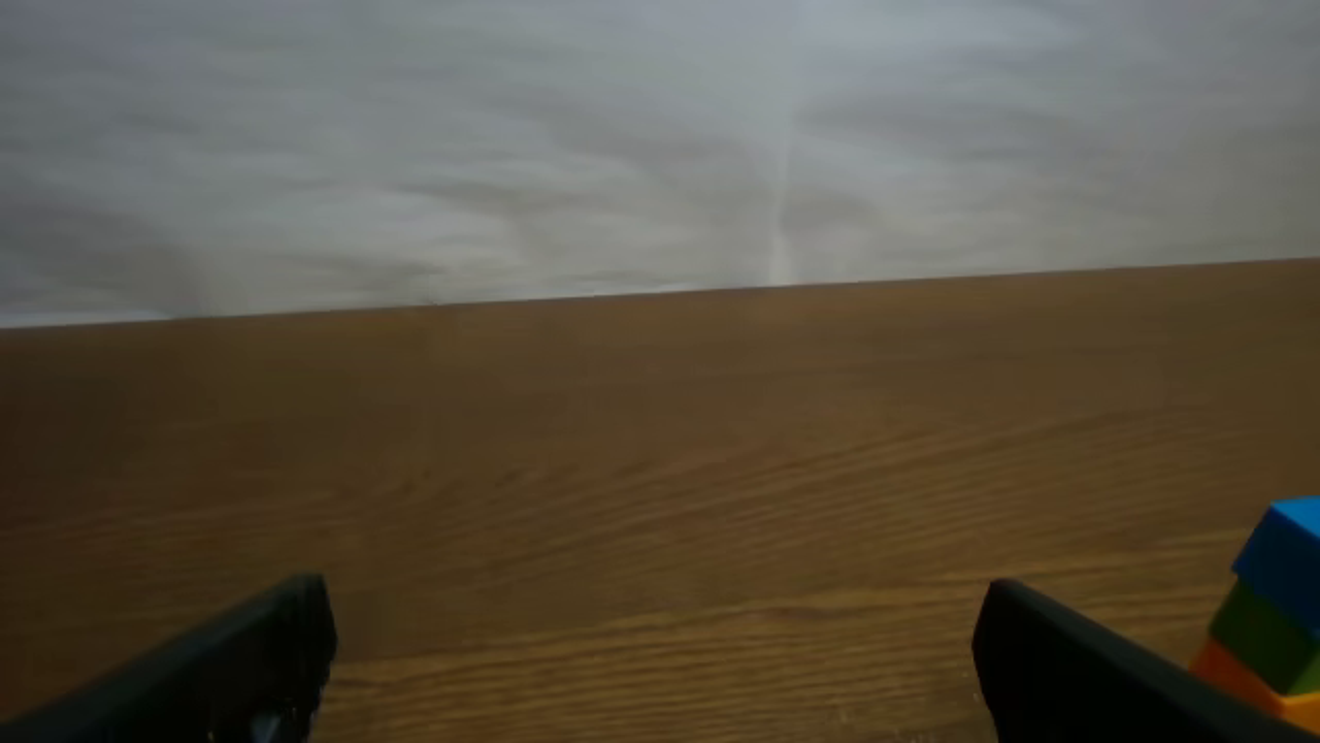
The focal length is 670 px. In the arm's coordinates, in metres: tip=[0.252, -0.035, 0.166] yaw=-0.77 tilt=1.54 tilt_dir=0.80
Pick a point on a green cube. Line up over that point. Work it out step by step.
Green cube: pixel (1263, 636)
Going straight down, the gripper lands: below the picture
Offset right in the picture ≈ 0.194 m
Offset up in the picture ≈ 0.083 m
Picture right, in the arm's axes = (cos(yaw), sin(yaw)) = (cos(-0.77), sin(-0.77)) = (0.718, -0.696)
Picture up, in the arm's axes = (-sin(yaw), cos(yaw)) = (0.696, 0.718)
Move = offset right × picture right + offset up × picture up = 0.194 × (0.718, -0.696) + 0.083 × (0.696, 0.718) = (0.197, -0.075) m
New position = tip + move = (0.252, -0.035) + (0.197, -0.075) = (0.449, -0.110) m
Distance to move = √(0.197² + (-0.075)²) = 0.211 m
Lined up to begin with (within 0.02 m)? 0.211 ≥ 0.02, so no
